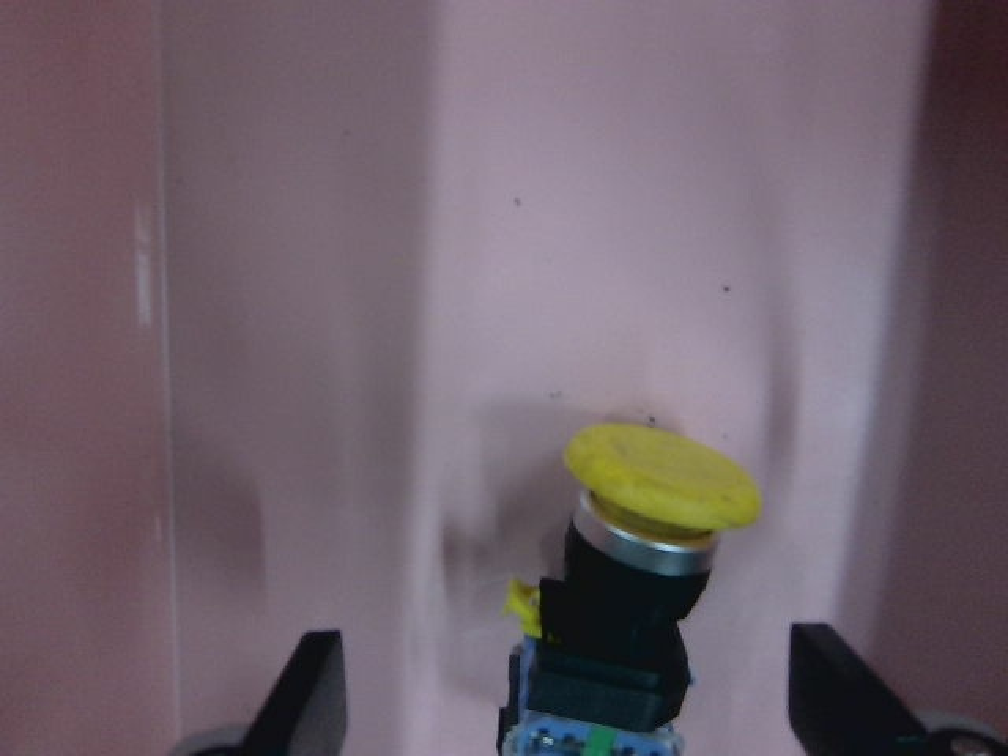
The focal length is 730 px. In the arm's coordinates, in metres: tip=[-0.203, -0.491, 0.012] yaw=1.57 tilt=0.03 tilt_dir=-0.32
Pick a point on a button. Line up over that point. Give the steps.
Button: at (640, 566)
Spot straight below the gripper: (561, 643)
Gap right in the image ~ 0.013 m
Gap up in the image ~ 0.026 m
Image right, in the arm's axes = (cos(yaw), sin(yaw)) = (cos(1.57), sin(1.57)) = (0.001, 1.000)
Image up, in the arm's axes = (-sin(yaw), cos(yaw)) = (-1.000, 0.001)
Move = gap right * image right + gap up * image up = 0.013 * (0.001, 1.000) + 0.026 * (-1.000, 0.001) = (-0.026, 0.013) m
Goal = tip + move = (-0.203, -0.491) + (-0.026, 0.013) = (-0.229, -0.478) m
Distance to move = sqrt((-0.026)**2 + 0.013**2) = 0.029 m
Already lined up (within 0.02 m)? 0.029 >= 0.02, so no
